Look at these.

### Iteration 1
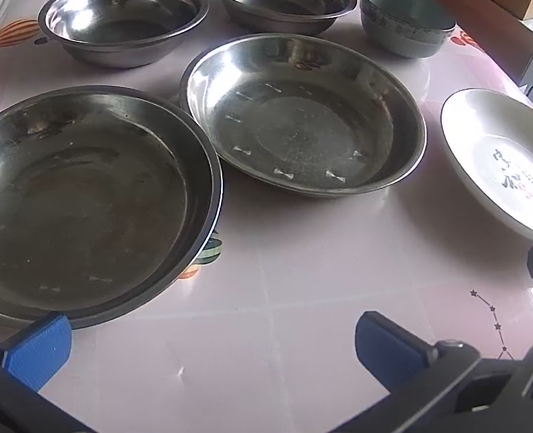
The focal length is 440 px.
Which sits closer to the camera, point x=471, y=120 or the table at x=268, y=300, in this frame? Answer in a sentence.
The table at x=268, y=300 is closest.
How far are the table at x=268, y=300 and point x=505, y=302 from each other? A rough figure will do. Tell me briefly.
About 7 inches apart.

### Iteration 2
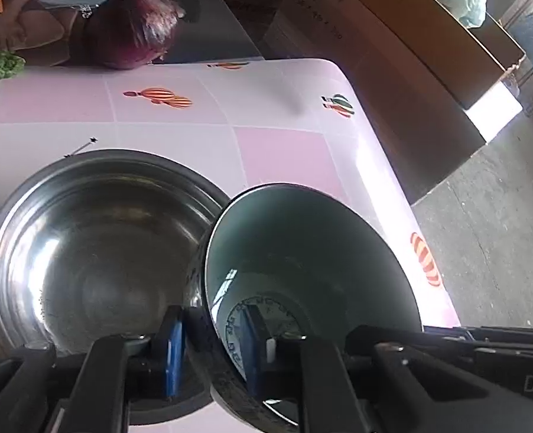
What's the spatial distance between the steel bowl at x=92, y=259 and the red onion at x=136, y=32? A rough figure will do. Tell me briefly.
Looks like 9 inches.
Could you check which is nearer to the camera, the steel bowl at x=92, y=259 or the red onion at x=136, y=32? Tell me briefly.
The steel bowl.
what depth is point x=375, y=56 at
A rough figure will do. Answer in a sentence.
Its depth is about 35 inches.
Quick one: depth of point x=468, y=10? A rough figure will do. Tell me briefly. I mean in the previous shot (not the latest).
Approximately 38 inches.
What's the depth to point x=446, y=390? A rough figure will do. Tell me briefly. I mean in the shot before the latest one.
Around 3 inches.
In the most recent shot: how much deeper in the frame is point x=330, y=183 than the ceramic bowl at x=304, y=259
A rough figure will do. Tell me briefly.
Just about 8 inches.
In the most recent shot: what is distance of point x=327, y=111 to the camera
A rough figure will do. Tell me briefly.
Close to 18 inches.
